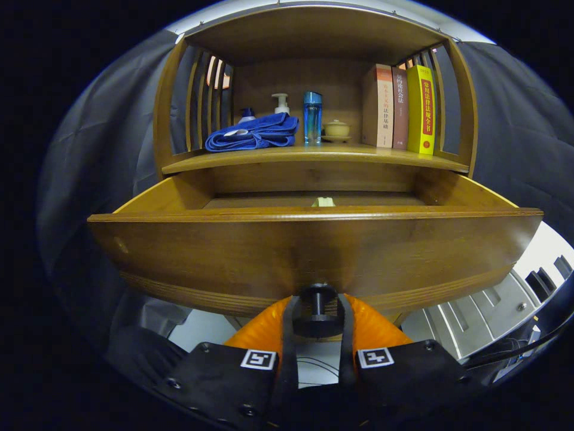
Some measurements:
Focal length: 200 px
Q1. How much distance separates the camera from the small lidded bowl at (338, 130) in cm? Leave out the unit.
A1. 47.8

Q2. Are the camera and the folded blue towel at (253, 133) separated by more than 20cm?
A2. yep

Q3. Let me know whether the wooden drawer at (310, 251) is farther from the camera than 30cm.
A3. nope

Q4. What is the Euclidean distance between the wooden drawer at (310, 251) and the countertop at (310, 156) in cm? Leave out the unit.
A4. 18.2

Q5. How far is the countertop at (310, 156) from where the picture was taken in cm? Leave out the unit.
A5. 25.9

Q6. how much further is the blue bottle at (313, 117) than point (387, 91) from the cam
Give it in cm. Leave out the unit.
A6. 15.9

